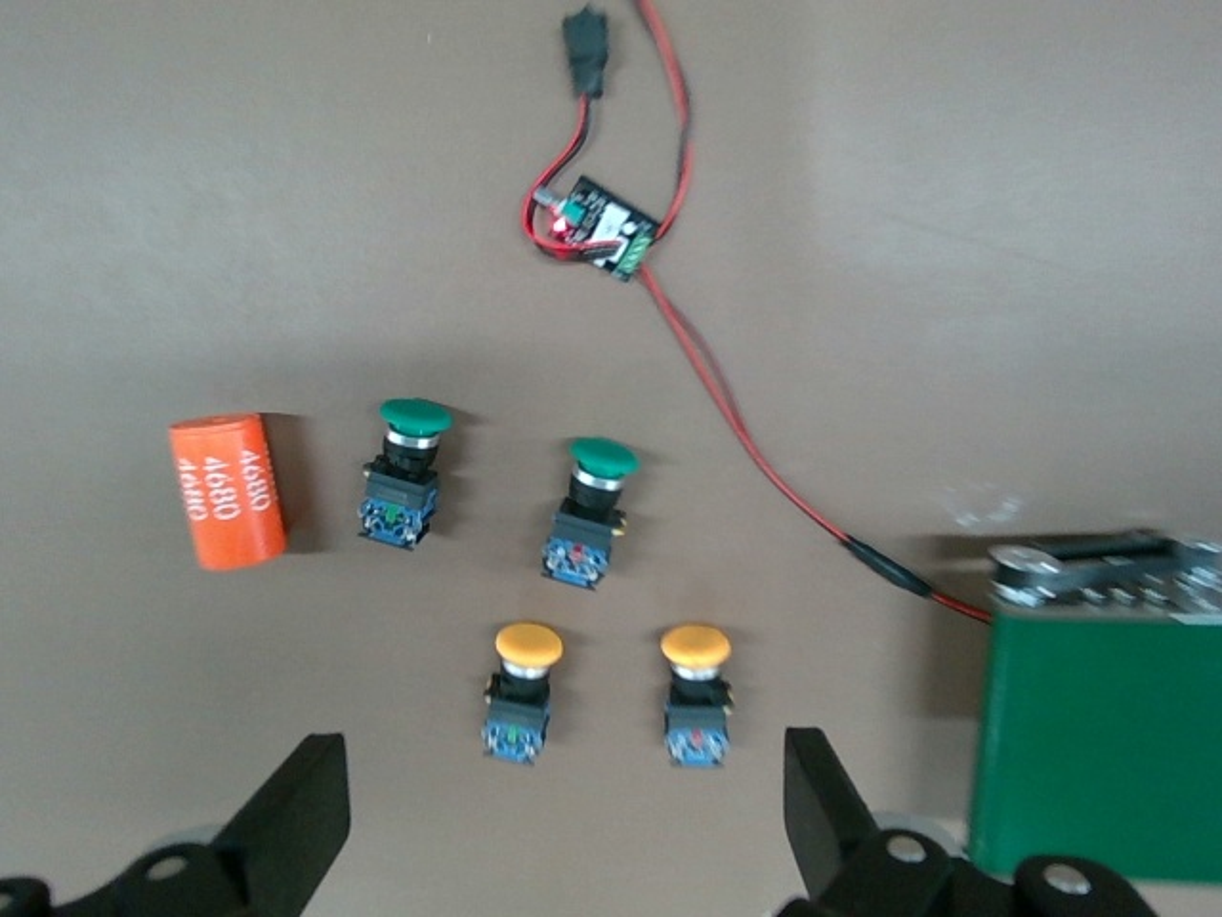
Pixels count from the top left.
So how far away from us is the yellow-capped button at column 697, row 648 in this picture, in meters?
0.421 m

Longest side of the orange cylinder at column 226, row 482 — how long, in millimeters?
84 mm

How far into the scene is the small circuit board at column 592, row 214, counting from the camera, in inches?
15.0 in

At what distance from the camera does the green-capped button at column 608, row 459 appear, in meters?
0.395 m

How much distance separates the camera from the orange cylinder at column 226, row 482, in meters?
0.398 m

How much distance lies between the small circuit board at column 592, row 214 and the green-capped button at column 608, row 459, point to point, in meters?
0.127 m

